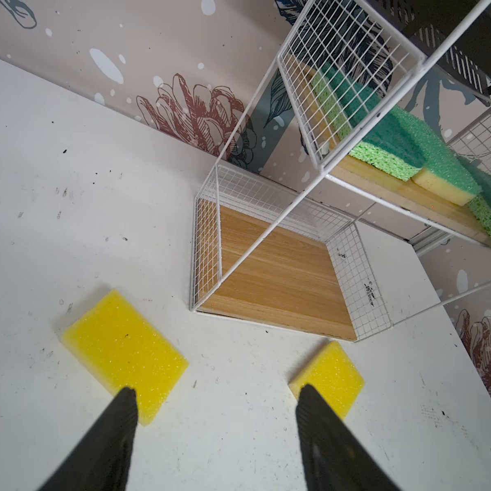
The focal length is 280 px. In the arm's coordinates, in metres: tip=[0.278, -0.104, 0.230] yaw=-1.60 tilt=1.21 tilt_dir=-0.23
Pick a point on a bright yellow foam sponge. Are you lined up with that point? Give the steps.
Bright yellow foam sponge: at (112, 340)
Spot straight below the gripper: (99, 455)
Gap right in the image ≈ -0.013 m, after correcting for the viewing angle (in raw pixels, the point is right of the landing spot)
Gap up in the image ≈ 0.087 m
Image right, in the arm's axes = (cos(yaw), sin(yaw)) = (cos(-1.60), sin(-1.60)) = (-0.029, -1.000)
Image up, in the arm's axes = (-sin(yaw), cos(yaw)) = (1.000, -0.029)
Move = gap right × image right + gap up × image up = -0.013 × (-0.029, -1.000) + 0.087 × (1.000, -0.029) = (0.087, 0.010) m
Goal = tip + move = (0.278, -0.104) + (0.087, 0.010) = (0.365, -0.094) m
Length of the move = √(0.087² + 0.010²) = 0.088 m
Lined up (within 0.02 m)? 0.088 ≥ 0.02, so no
